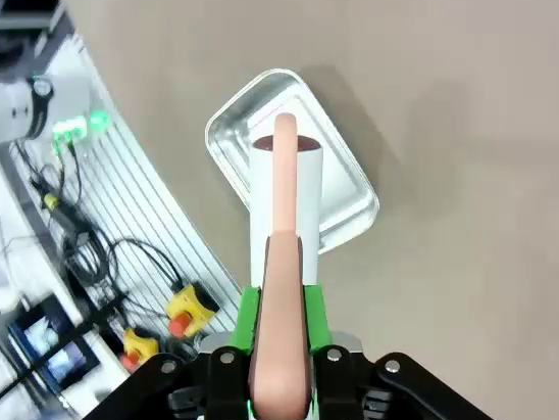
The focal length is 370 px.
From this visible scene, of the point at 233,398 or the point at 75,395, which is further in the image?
the point at 75,395

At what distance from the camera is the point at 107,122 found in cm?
68.3

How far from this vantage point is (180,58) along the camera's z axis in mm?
435

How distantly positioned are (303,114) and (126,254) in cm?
55.4

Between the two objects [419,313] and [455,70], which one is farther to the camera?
[419,313]

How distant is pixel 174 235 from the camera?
0.705 meters

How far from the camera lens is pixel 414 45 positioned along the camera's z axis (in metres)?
0.340

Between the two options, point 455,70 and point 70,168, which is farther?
point 70,168

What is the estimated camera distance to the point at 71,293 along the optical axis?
841 mm

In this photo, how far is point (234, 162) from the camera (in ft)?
1.363

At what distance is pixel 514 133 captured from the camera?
0.328 meters

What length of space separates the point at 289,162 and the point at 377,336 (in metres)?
0.348

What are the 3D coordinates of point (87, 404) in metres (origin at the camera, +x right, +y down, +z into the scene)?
(-0.656, 0.649, 1.014)

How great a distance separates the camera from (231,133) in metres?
0.423

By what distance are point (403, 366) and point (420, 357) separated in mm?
388

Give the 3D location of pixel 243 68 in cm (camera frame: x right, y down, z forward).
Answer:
(-4.3, -16.5, 41.2)

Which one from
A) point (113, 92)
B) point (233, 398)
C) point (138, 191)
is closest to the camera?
point (233, 398)

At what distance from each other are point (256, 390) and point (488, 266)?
368 mm

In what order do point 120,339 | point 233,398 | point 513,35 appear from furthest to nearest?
point 120,339
point 513,35
point 233,398

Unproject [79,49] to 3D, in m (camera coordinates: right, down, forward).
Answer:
(-0.430, -0.345, 0.663)

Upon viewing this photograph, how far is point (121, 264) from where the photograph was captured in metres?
0.782

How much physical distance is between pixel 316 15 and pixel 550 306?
440 millimetres

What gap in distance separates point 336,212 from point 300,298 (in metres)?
0.287
